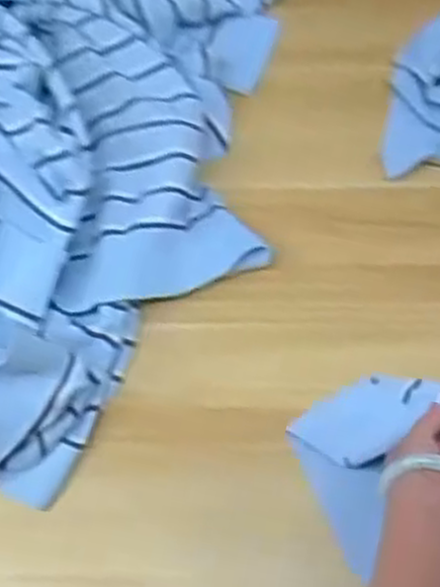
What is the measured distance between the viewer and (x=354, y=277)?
2.451ft

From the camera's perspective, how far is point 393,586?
437 millimetres

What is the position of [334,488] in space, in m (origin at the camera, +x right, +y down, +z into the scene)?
(0.093, 0.159, 0.623)

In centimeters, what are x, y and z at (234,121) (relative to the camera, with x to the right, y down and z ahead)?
(1.9, -16.5, 82.8)

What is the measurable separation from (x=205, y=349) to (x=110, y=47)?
29.0cm

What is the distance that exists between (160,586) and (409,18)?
0.631 metres

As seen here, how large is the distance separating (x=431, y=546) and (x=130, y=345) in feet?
1.176

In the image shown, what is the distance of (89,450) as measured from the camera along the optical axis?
0.712m

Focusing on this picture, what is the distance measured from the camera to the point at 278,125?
0.827 metres

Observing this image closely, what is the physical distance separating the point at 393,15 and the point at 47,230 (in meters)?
0.424

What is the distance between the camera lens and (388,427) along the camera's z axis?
0.637m

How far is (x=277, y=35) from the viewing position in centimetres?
86.2

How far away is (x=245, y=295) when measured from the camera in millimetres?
756

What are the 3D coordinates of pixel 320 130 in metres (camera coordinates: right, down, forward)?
(0.103, -0.158, 0.819)

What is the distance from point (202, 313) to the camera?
2.469ft

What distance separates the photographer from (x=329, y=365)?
713 millimetres

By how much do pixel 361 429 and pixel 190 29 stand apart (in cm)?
44.8

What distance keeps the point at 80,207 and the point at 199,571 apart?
340 mm
